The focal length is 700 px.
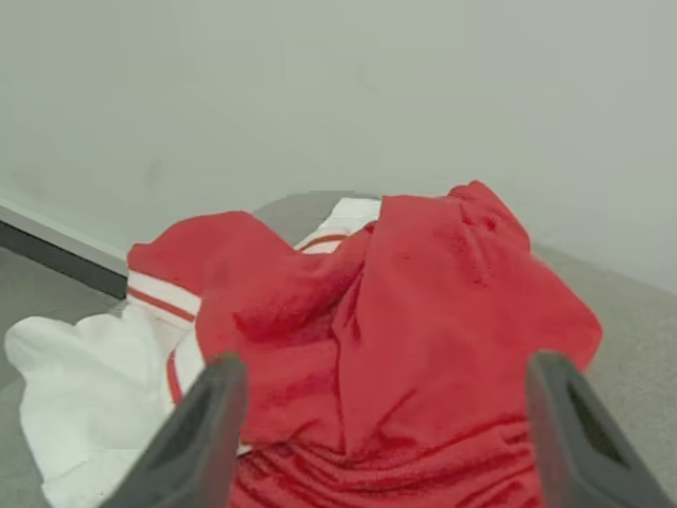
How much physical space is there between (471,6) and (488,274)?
12.54 inches

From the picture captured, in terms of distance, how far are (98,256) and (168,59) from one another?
265 mm

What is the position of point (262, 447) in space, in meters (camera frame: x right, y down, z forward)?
(-0.024, 0.061, 0.218)

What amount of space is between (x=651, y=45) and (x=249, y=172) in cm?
36.1

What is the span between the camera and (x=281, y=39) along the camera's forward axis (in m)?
0.602

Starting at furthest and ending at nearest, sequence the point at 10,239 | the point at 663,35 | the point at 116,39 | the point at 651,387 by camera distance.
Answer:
the point at 10,239 > the point at 116,39 > the point at 663,35 > the point at 651,387

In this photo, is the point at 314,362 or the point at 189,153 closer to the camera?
the point at 314,362

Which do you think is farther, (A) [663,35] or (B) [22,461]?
(A) [663,35]

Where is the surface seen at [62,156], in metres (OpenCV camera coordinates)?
(-0.294, -0.103, 0.769)

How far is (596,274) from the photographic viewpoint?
0.389 m

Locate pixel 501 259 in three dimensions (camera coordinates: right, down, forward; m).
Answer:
(0.065, 0.002, 0.279)

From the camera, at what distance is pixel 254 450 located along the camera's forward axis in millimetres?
219

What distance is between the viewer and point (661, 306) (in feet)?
1.205

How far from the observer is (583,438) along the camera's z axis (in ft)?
0.274

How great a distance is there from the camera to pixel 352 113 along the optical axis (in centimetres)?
60.3

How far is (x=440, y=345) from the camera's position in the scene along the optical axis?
9.15 inches

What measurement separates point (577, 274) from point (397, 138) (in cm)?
25.1

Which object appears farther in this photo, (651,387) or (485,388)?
(651,387)

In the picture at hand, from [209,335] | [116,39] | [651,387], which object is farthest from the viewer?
[116,39]

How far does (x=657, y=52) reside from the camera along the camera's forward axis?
484 millimetres

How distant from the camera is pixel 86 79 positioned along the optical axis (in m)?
0.709

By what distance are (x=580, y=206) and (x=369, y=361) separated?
15.11 inches

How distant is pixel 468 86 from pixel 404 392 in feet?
1.262
